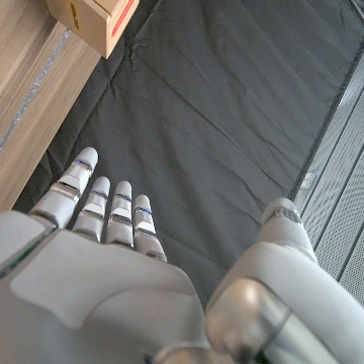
The spot at pixel 324,196 is it farther from camera than the wooden box near 95,15?
(A) Yes (B) No
A
What distance is the spot at pixel 259,24 from the camera at?
(A) 11.8 inches (B) 35.7 inches (C) 24.7 inches (D) 17.1 inches
B
quick q: the spot at pixel 50,58 farther from cam than the spot at pixel 69,56?
(A) No (B) Yes
A
does the camera sit more than 60 inches from the spot at pixel 173,182
(A) Yes (B) No
B
Is the spot at pixel 251,68 farther from the camera than the spot at pixel 322,29, or is it the other way around?
(A) the spot at pixel 322,29 (B) the spot at pixel 251,68
A
I want to know how far the wooden box near 95,15 is from the spot at pixel 50,58.
(A) 3.6 inches (B) 6.2 inches
B
